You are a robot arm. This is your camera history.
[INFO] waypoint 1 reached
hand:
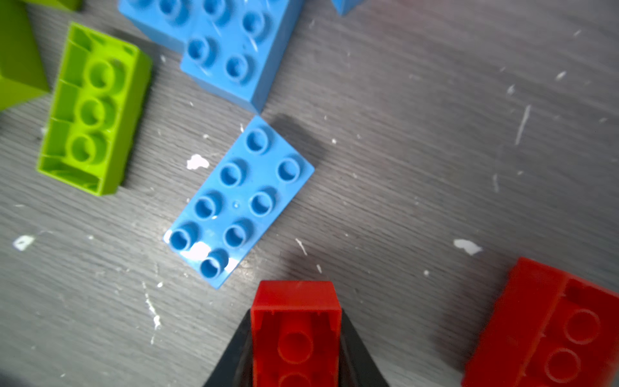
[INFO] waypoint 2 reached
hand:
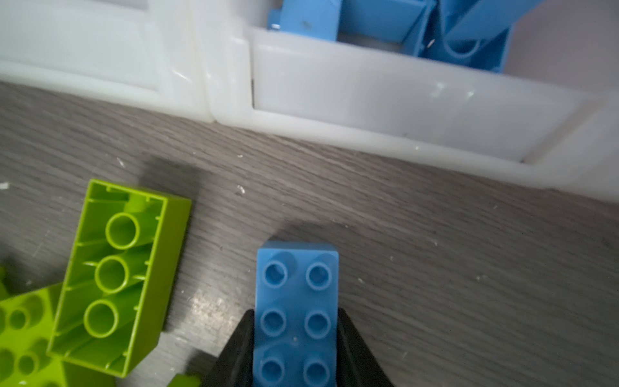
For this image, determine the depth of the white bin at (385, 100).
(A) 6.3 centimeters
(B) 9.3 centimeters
A
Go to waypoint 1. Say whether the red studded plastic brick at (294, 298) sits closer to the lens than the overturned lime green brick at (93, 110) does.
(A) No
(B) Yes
B
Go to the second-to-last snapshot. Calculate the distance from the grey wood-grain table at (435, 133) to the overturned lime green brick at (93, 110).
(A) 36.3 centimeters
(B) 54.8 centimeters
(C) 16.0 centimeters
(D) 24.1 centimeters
C
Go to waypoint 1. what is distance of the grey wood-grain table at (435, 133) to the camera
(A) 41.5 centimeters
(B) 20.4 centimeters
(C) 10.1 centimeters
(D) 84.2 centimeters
C
